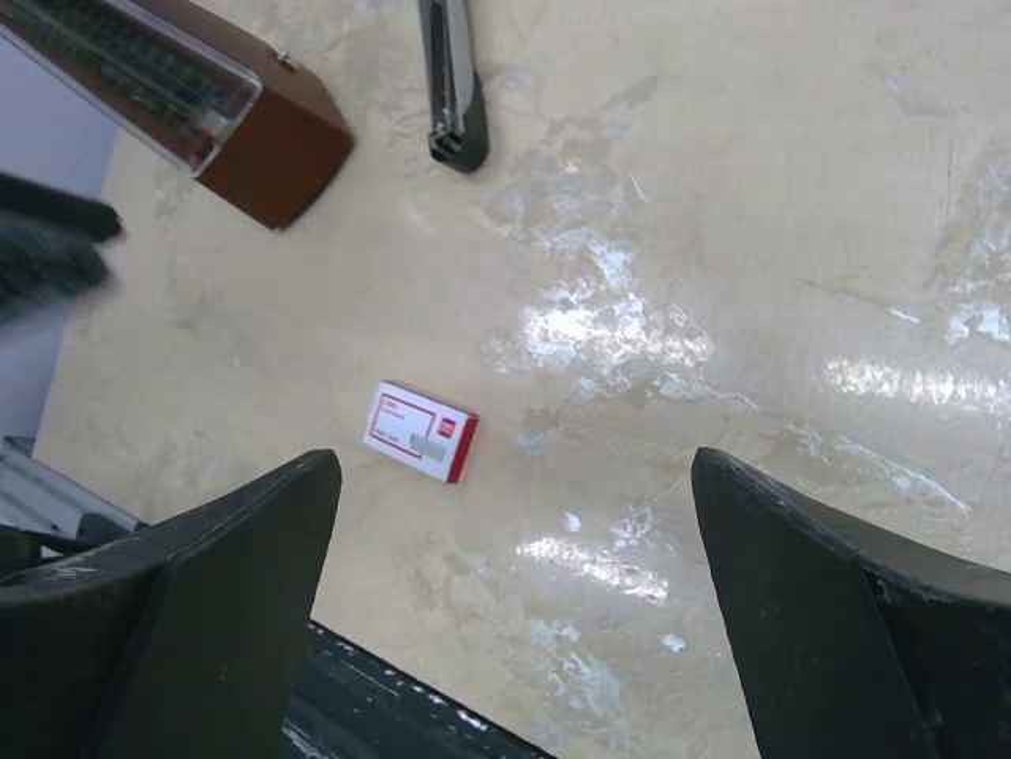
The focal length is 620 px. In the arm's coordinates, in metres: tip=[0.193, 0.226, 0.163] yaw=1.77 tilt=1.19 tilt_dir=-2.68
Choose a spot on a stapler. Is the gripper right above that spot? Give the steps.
Stapler: at (451, 79)
Where the gripper would land: (699, 497)
Offset right in the image ≈ -0.114 m
Offset up in the image ≈ 0.236 m
Image right, in the arm's axes = (cos(yaw), sin(yaw)) = (cos(1.77), sin(1.77)) = (-0.198, 0.980)
Image up, in the arm's axes = (-sin(yaw), cos(yaw)) = (-0.980, -0.198)
Move = offset right * image right + offset up * image up = -0.114 * (-0.198, 0.980) + 0.236 * (-0.980, -0.198) = (-0.209, -0.158) m
Target = tip + move = (0.193, 0.226) + (-0.209, -0.158) = (-0.016, 0.068) m
Length of the move = sqrt((-0.209)^2 + (-0.158)^2) = 0.262 m
Lined up (within 0.02 m)? 0.262 >= 0.02, so no
